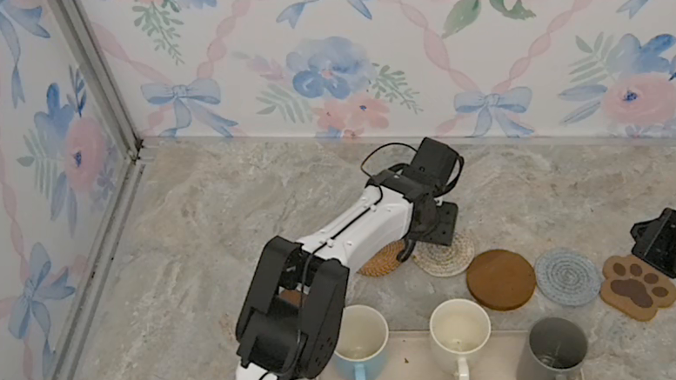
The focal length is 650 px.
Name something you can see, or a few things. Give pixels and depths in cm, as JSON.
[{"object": "cream white mug", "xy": [458, 327], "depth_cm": 92.8}, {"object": "brown wooden round coaster", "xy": [500, 279], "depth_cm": 104.2}]
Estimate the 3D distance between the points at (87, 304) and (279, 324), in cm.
53.4
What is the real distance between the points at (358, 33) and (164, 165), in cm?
44.1
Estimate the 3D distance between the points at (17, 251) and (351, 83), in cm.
59.0
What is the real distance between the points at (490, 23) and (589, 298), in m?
0.473
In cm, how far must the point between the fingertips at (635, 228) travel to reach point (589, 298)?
21.1
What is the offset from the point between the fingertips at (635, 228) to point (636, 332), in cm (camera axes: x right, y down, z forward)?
5.3, 16.2, 14.4
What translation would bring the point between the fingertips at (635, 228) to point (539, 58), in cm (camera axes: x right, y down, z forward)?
-6.4, -28.5, 28.5
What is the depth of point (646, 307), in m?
1.003
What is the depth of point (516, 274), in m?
1.045
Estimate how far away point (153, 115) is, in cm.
122.3
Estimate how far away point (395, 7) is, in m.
1.052
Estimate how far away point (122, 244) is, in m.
1.105
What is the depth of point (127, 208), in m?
1.157
